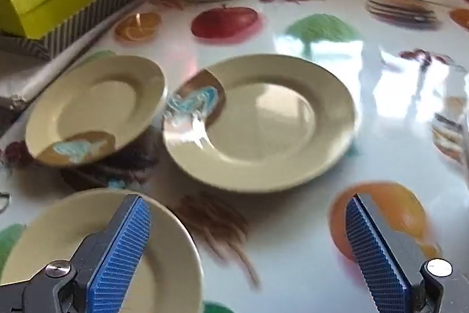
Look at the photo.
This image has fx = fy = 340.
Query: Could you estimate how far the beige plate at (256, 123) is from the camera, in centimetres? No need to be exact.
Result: 26 centimetres
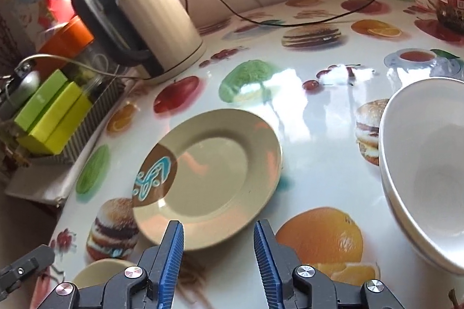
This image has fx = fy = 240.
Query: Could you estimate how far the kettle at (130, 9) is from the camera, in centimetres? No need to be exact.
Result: 29 centimetres
